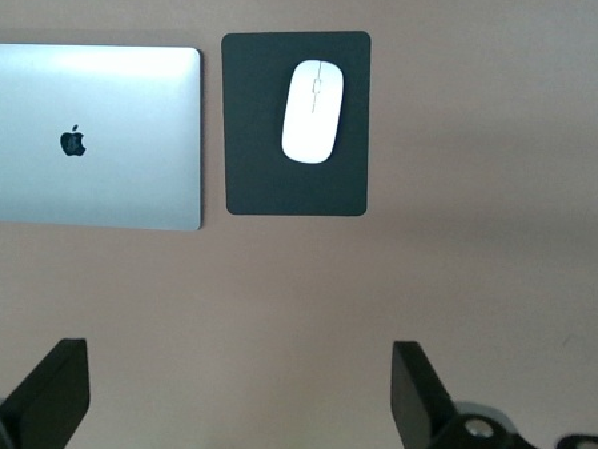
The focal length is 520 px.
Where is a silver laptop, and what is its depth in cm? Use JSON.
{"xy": [71, 133], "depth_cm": 59.8}
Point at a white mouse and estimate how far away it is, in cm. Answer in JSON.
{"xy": [316, 87], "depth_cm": 54.6}
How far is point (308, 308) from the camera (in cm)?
63.2
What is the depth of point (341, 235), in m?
0.609
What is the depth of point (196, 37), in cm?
57.2
